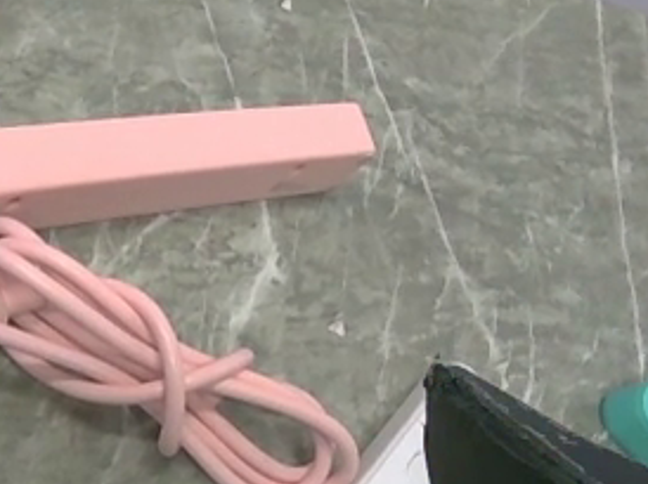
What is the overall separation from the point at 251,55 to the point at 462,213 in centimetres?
14.3

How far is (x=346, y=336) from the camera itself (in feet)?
1.427

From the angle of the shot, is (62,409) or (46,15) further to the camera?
(46,15)

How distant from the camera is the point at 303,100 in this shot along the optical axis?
495 mm

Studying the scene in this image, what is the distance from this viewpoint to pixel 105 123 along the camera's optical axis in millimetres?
364

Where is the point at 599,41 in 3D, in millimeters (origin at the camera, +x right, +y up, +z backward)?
(189, 140, -682)

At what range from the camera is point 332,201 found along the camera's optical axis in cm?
47.1

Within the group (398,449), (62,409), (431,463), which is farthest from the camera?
(398,449)

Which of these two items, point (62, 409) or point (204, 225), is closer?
point (62, 409)

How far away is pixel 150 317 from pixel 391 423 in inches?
5.36

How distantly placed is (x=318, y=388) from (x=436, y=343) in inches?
3.05

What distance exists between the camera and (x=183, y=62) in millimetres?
462

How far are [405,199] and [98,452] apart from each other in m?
0.227

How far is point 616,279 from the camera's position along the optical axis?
1.846ft

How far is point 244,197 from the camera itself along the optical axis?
0.431m

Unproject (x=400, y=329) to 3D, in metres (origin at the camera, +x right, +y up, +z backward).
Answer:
(0.036, -0.043, -0.455)

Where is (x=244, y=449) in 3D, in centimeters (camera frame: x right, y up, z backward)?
(-3.1, -8.2, -36.0)

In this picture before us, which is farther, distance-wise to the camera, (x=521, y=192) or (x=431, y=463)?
(x=521, y=192)

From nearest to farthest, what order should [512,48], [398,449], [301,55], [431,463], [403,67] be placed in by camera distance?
[431,463] < [398,449] < [301,55] < [403,67] < [512,48]

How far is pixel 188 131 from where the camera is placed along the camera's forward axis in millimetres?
385

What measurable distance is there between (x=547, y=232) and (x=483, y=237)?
0.051 m

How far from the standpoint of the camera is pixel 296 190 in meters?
0.448

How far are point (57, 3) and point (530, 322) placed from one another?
11.52 inches
